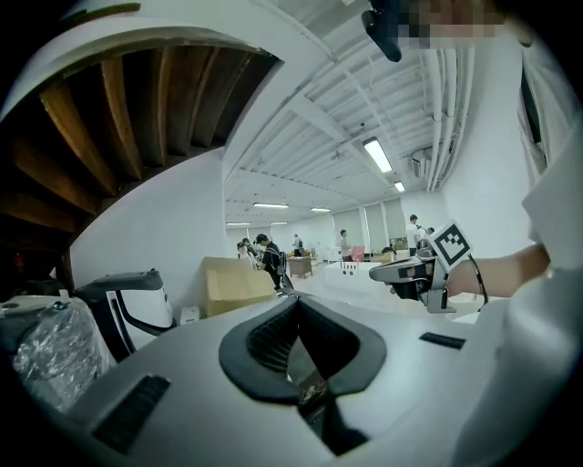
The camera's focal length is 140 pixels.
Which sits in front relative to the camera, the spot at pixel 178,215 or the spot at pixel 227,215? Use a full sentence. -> The nearer to the camera, of the spot at pixel 178,215 and the spot at pixel 227,215, is the spot at pixel 178,215.
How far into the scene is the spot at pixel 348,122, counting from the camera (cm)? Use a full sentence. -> In this image, the depth of the spot at pixel 348,122 is roughly 143 centimetres.
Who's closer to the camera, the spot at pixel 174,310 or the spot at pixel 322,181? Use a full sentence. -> When the spot at pixel 174,310 and the spot at pixel 322,181 are compared by distance to the camera, the closer is the spot at pixel 174,310.
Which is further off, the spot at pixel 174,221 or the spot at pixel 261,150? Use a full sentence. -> Between the spot at pixel 174,221 and the spot at pixel 261,150, the one lying at greater depth is the spot at pixel 261,150.
